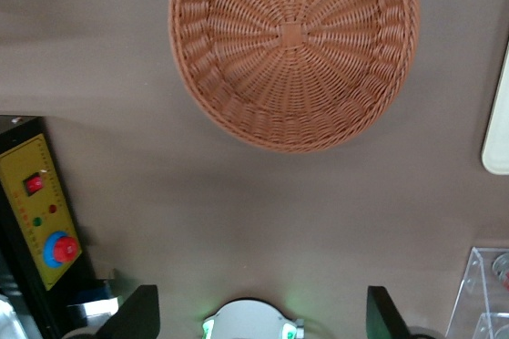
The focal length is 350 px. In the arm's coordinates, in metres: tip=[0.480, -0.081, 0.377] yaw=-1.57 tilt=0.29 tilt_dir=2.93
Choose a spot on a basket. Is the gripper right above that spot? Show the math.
Basket: pixel (294, 46)
Where the gripper would land: (297, 100)
Gap right in the picture ≈ -0.004 m
Gap up in the picture ≈ 0.071 m
Picture right, in the arm's axes = (cos(yaw), sin(yaw)) = (cos(-1.57), sin(-1.57)) = (0.001, -1.000)
Picture up, in the arm's axes = (-sin(yaw), cos(yaw)) = (1.000, 0.001)
Move = gap right × picture right + gap up × picture up = -0.004 × (0.001, -1.000) + 0.071 × (1.000, 0.001) = (0.071, 0.004) m
Target = tip + move = (0.480, -0.081) + (0.071, 0.004) = (0.551, -0.077) m
Length of the move = √(0.071² + 0.004²) = 0.071 m
Lined up (within 0.02 m)? 0.071 ≥ 0.02, so no
